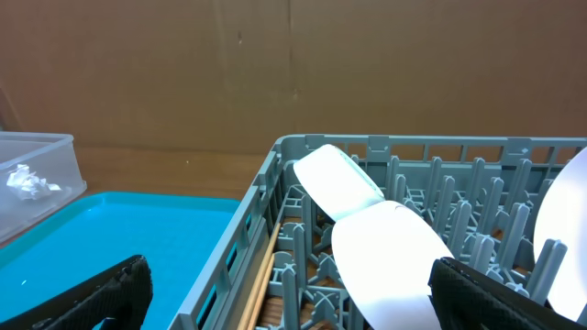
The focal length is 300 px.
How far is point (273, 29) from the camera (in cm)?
55.8
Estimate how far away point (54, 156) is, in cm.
47.3
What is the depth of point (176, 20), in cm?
59.1
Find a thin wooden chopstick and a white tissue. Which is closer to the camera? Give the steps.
Thin wooden chopstick: pixel (248, 312), depth ≈ 27.0 cm
White tissue: pixel (29, 187), depth ≈ 44.6 cm
Compare the depths: 27.0 < 44.6
Answer: thin wooden chopstick
